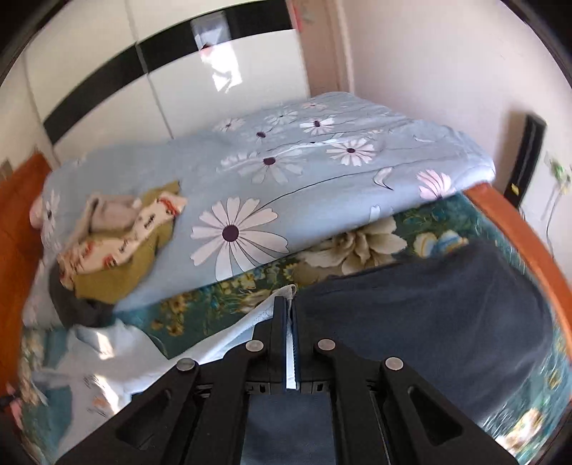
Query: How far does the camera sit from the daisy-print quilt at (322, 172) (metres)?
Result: 0.499 metres.
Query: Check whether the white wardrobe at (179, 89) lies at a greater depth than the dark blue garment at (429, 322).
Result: Yes.
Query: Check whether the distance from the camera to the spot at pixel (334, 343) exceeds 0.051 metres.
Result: Yes.
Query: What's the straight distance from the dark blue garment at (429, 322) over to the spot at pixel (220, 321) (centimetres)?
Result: 33.1 centimetres.
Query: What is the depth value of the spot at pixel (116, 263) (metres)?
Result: 0.398 metres.
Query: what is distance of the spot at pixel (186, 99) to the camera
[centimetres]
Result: 106.8 centimetres.
